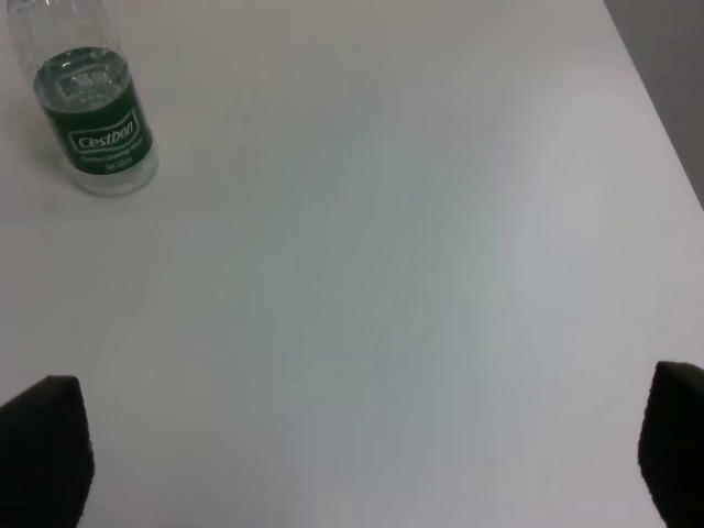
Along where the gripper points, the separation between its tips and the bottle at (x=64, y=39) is 10 in.
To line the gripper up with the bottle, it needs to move 6 in left.
